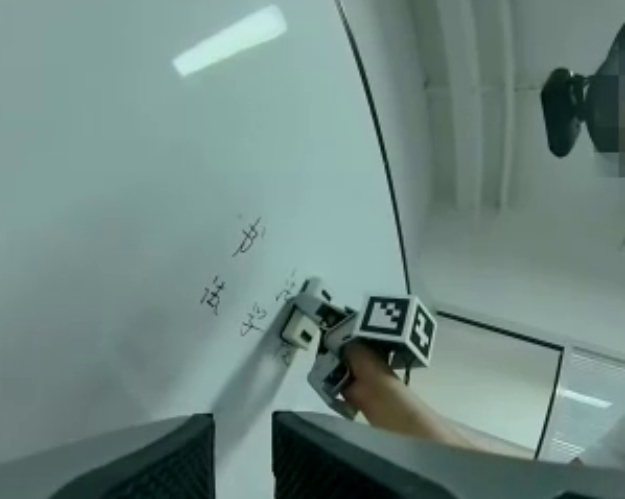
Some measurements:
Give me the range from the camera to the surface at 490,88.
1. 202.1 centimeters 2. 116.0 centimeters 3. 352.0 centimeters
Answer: 1
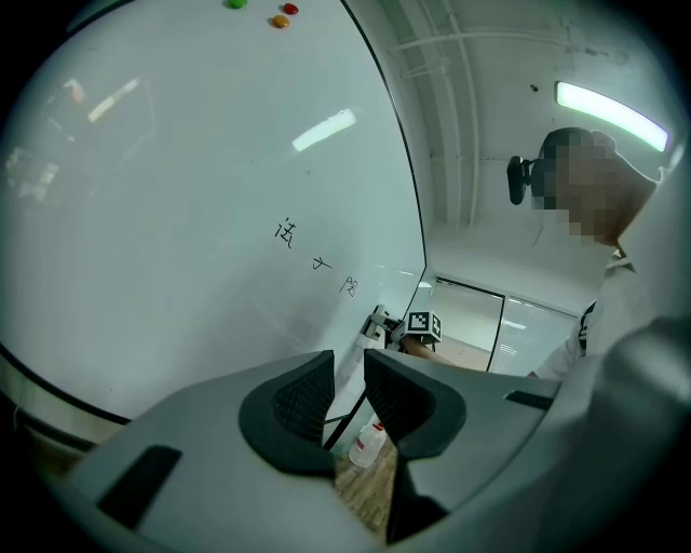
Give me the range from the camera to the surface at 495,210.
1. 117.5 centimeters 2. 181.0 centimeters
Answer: 2
